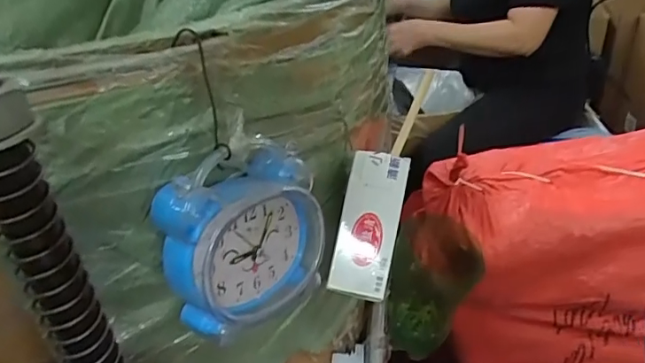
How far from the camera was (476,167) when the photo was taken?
0.66 meters

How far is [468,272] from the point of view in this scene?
619 mm

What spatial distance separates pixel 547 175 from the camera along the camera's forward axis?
0.64 metres

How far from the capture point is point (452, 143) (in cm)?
126.8

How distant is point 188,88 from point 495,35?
3.021 ft

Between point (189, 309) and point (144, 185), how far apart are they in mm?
76

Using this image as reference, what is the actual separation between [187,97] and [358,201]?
170 mm

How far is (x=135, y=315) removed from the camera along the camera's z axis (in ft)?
0.97

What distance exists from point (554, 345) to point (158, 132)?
63.2 cm

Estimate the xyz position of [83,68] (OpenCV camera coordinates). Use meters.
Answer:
(-0.109, -0.052, 0.232)

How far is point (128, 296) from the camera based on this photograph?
0.29 meters

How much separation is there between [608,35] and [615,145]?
1135mm

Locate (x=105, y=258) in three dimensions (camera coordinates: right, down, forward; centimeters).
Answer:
(-11.7, 4.2, 27.3)

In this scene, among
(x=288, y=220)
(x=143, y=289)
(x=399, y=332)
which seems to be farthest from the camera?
(x=399, y=332)

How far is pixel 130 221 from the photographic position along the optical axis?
0.889 ft

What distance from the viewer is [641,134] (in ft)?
2.32

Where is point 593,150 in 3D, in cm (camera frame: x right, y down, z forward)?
(36.9, -4.2, 69.0)

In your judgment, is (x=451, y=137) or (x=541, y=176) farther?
(x=451, y=137)

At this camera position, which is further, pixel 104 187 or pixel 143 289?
pixel 143 289

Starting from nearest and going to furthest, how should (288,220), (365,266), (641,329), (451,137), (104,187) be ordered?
(104,187) → (288,220) → (365,266) → (641,329) → (451,137)

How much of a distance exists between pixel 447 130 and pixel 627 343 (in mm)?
639

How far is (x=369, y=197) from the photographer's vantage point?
394mm

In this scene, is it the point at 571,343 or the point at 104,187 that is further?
the point at 571,343
